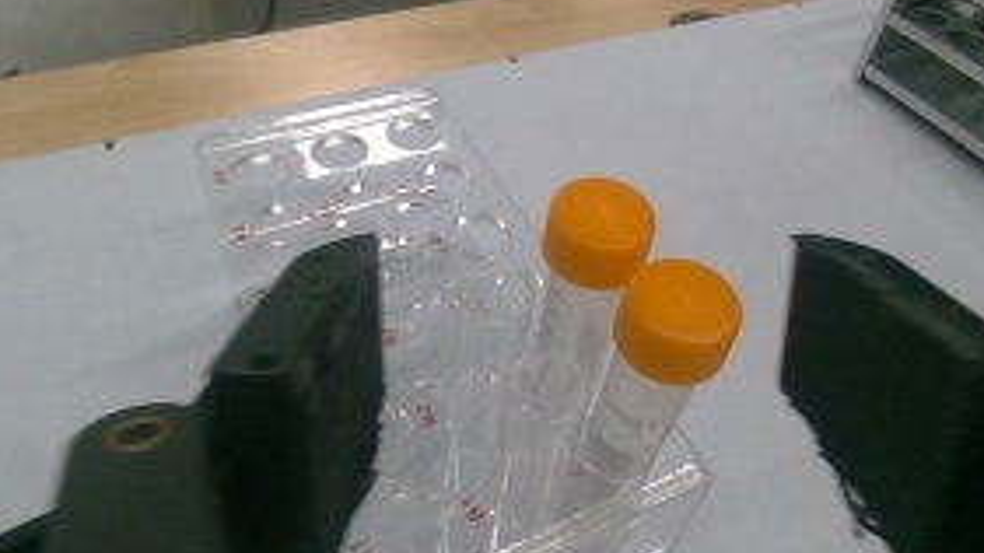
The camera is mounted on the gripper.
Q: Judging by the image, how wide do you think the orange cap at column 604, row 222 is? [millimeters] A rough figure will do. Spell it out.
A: Twenty millimetres.
